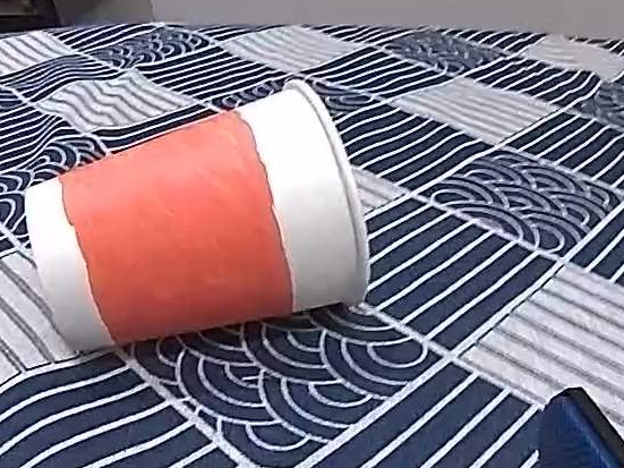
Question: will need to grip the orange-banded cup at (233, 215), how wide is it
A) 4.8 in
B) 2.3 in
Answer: B)

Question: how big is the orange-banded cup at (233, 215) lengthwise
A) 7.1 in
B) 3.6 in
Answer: B)

